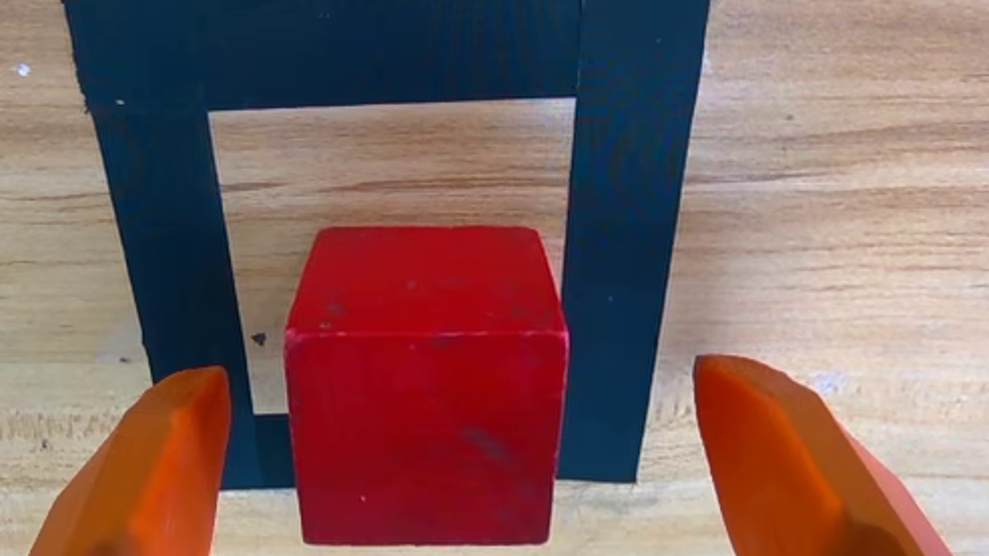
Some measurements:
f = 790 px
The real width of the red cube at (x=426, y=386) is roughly 1.5 in.
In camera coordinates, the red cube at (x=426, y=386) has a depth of 4.3 in.
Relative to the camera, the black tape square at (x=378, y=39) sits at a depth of 5.0 in.
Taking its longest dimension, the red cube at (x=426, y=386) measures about 2.1 in.
